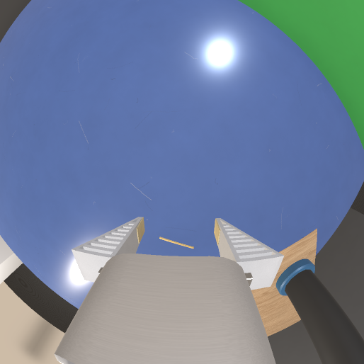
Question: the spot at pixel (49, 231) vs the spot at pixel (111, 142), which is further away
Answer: the spot at pixel (49, 231)

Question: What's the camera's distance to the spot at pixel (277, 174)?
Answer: 7.5 inches

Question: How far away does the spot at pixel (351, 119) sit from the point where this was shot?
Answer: 6.5 inches

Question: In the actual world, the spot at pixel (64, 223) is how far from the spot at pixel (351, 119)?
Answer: 21.3 inches

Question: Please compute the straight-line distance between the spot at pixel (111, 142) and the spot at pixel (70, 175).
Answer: 3.2 inches

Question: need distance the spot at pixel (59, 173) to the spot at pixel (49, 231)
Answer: 4.8 inches

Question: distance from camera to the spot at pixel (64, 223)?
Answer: 8.3 inches

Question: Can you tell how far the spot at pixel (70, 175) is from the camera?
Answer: 7.6 inches

